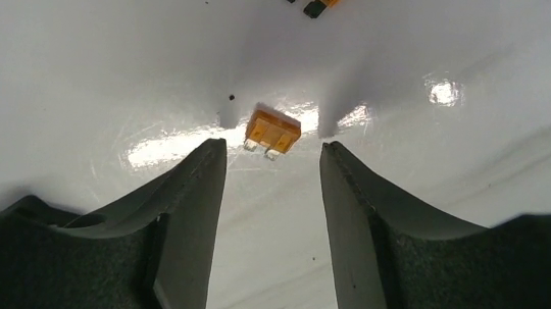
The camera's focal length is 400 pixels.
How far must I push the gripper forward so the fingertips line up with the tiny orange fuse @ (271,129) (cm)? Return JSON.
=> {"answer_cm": 0.8}
